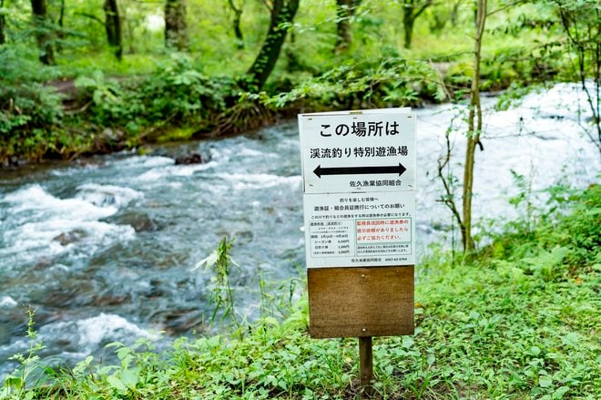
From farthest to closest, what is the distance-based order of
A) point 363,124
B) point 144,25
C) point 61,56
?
point 144,25 → point 61,56 → point 363,124

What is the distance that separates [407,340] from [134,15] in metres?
22.9

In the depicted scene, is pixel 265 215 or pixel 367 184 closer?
pixel 367 184

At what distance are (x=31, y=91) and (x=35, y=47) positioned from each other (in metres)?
2.28

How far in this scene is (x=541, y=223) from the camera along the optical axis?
568 cm

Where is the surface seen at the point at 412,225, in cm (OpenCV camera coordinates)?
(58, 13, 269)

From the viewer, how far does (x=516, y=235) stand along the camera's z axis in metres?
5.60

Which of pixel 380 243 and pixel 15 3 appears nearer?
pixel 380 243

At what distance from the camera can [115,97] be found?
12898 millimetres

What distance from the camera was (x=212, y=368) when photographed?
337 centimetres

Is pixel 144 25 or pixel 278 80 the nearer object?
pixel 278 80

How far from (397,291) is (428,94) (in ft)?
44.6

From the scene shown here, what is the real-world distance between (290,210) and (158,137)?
589 centimetres

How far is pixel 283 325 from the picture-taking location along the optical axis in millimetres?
3883

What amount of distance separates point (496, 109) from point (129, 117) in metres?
10.1

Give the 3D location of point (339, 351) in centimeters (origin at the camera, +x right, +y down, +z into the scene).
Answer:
(25, 98, 336)

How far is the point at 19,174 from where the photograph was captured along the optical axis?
1060 centimetres

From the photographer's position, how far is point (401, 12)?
22781 millimetres

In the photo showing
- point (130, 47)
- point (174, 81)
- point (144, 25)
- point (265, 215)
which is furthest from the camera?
point (144, 25)

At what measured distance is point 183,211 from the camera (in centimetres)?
884

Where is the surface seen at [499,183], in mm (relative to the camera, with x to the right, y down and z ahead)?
(3431, -283, 8953)

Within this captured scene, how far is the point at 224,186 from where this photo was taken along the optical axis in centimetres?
1020

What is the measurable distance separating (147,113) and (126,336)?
9273 millimetres
